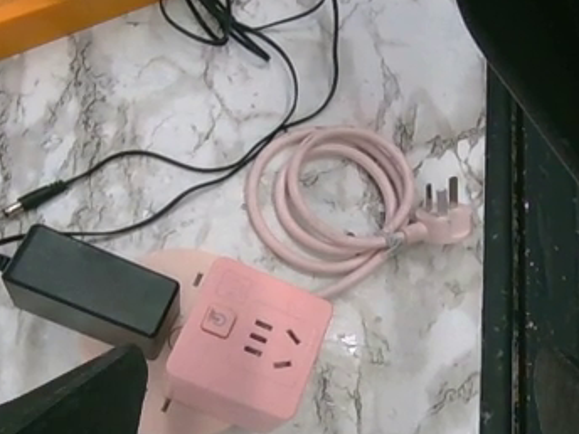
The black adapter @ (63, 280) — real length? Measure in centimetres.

approx. 7.4 cm

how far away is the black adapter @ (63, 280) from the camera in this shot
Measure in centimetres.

approx. 28.8 cm

